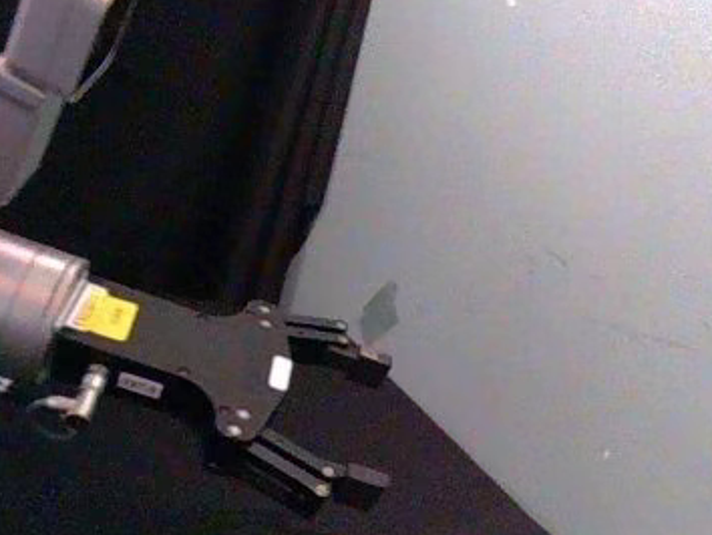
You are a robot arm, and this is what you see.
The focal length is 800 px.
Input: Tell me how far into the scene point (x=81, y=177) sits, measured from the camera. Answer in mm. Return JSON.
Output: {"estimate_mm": 917}
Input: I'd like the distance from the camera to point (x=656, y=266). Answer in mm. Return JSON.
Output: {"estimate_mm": 527}
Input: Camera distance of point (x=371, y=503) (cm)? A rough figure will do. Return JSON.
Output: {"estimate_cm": 33}
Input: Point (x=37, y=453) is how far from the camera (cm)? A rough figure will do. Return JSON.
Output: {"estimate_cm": 47}
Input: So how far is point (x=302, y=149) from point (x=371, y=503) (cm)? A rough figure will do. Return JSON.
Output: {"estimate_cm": 68}
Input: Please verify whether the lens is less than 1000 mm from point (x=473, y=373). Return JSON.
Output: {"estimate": true}
